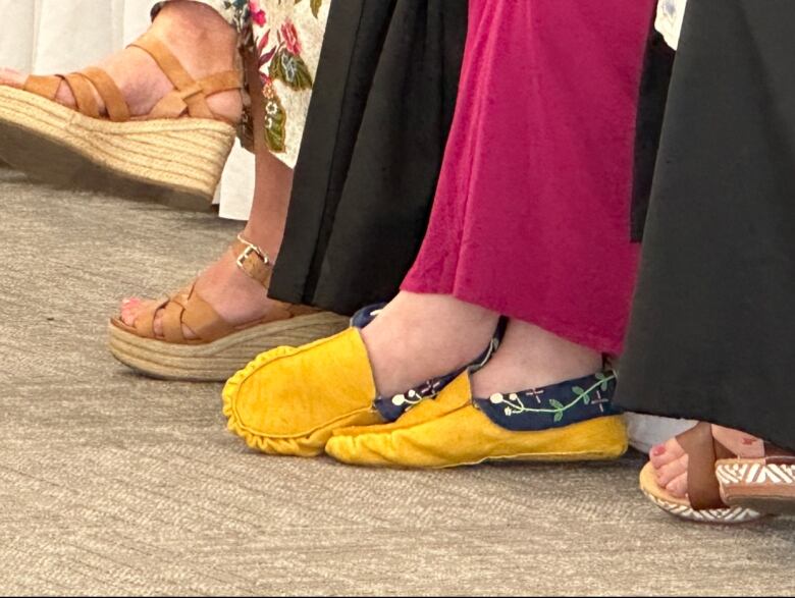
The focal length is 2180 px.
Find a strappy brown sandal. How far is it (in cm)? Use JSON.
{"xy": [215, 331], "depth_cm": 201.7}
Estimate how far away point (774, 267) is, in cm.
155.9
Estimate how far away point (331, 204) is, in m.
1.879
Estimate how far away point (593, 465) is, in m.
1.818
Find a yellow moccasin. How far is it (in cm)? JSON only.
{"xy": [471, 438], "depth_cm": 176.6}
